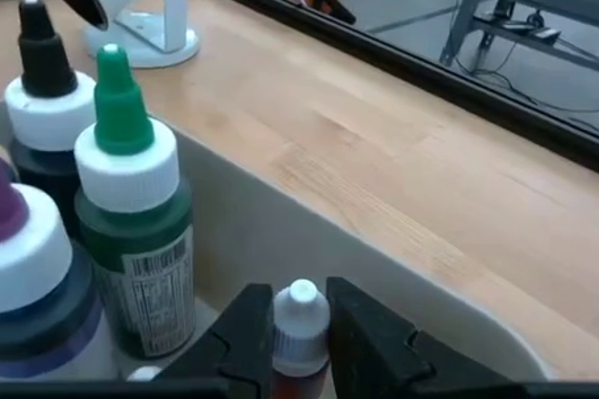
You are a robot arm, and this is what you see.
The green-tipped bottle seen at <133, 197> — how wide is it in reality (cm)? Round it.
approximately 3 cm
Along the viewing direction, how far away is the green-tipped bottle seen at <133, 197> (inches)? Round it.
approximately 4 in
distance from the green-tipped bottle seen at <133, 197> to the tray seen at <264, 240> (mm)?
approximately 56 mm
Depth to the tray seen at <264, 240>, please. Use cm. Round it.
approximately 15 cm
